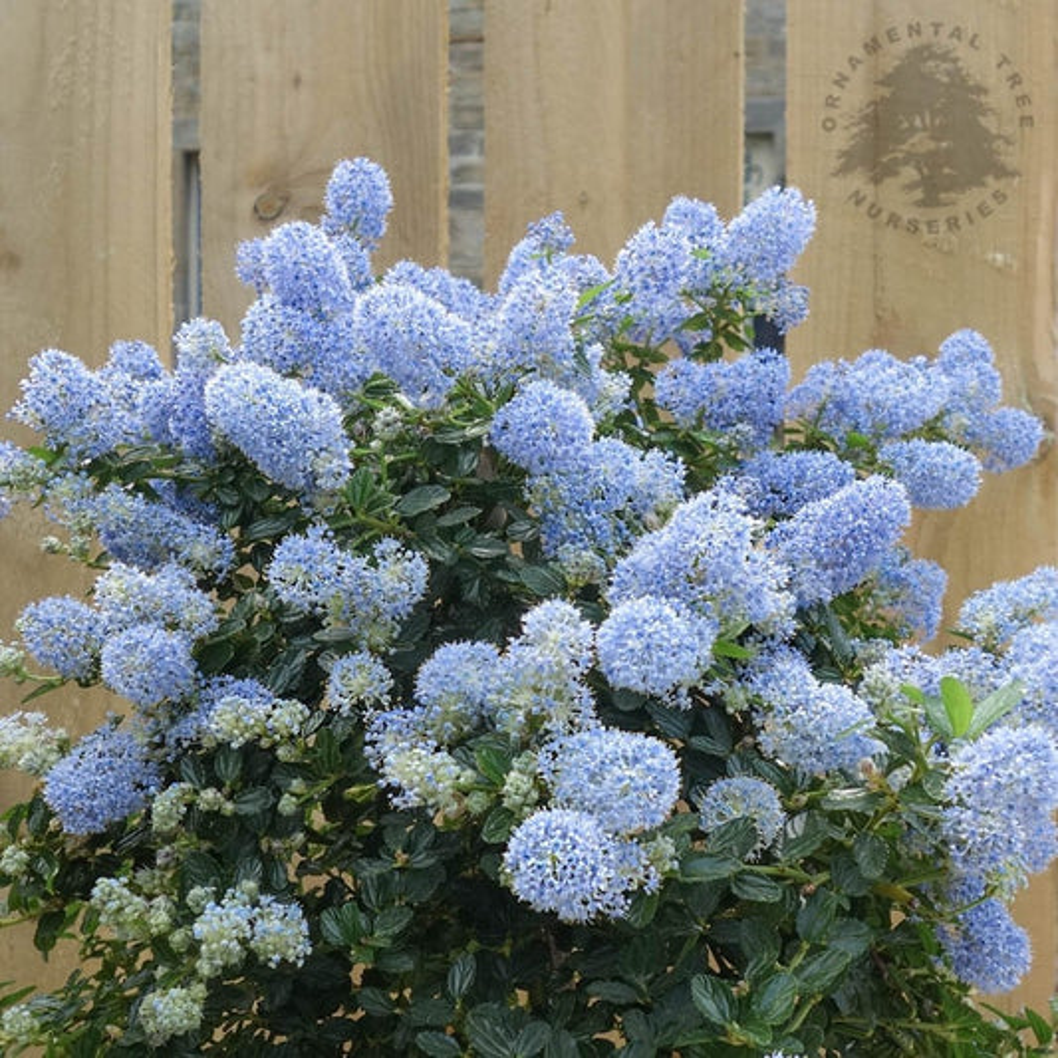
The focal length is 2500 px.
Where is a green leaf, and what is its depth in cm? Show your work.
Pixel: (852, 800)
Endpoints: (822, 800), (882, 800)
Apparent size = 882 - 822 = 60 px
Actual size ≈ 2.3 cm
Depth = focal length · actual size / apparent size = 2500 · 2.3 / 60 = 95.8 cm
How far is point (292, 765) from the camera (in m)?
1.023
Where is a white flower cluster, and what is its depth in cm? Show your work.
Pixel: (249, 931)
Endpoints: (195, 935), (306, 927)
Apparent size = √((306 - 195)² + (935 - 927)²) = 111 px
Actual size ≈ 4.3 cm
Depth = focal length · actual size / apparent size = 2500 · 4.3 / 111 = 96.8 cm
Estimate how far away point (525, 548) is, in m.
1.051
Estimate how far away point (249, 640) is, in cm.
105.8
